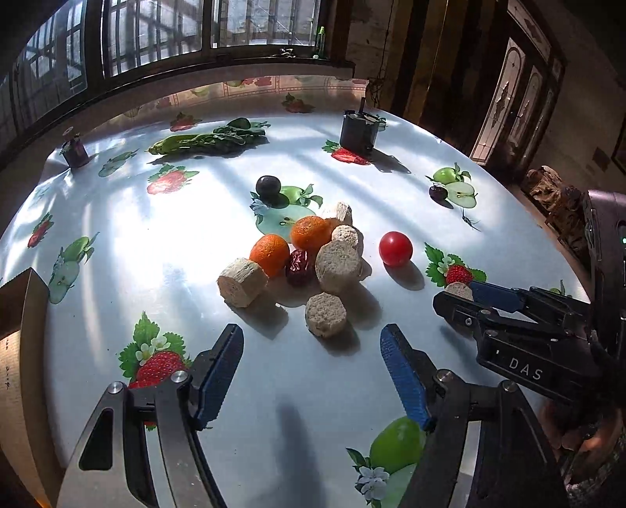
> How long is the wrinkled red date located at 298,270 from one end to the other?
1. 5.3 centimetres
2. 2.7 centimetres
2
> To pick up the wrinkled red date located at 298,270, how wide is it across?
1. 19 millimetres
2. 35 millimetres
1
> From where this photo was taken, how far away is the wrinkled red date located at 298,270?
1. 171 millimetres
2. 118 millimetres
1
